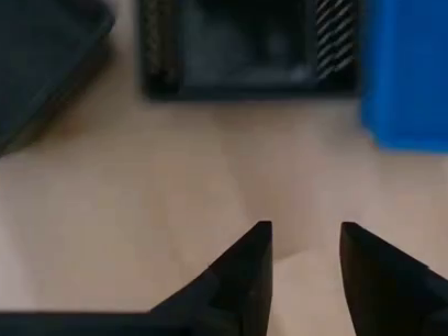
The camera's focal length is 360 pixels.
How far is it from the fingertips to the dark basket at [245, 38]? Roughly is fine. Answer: About 6 inches from the dark basket at [245, 38].
